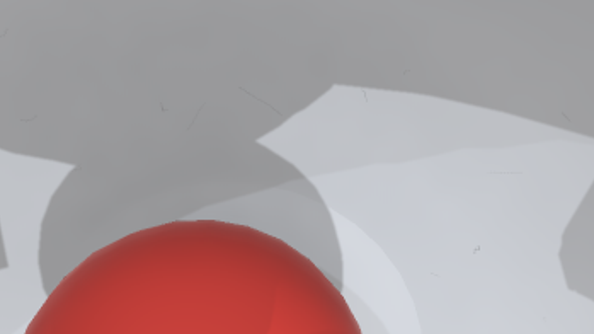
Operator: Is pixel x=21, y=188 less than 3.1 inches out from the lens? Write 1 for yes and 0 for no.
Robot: 0
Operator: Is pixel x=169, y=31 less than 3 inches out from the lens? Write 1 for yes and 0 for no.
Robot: 0
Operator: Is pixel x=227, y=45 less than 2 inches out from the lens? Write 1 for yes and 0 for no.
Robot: 0
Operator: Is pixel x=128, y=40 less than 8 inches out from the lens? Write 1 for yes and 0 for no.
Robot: 1
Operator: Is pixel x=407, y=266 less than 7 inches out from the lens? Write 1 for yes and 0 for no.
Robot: 1
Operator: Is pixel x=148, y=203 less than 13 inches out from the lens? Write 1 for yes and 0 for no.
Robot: 1
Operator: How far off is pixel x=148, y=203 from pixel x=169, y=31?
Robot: They're about 1.5 inches apart.
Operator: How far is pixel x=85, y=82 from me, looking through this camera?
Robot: It's roughly 4.5 inches from the lens.
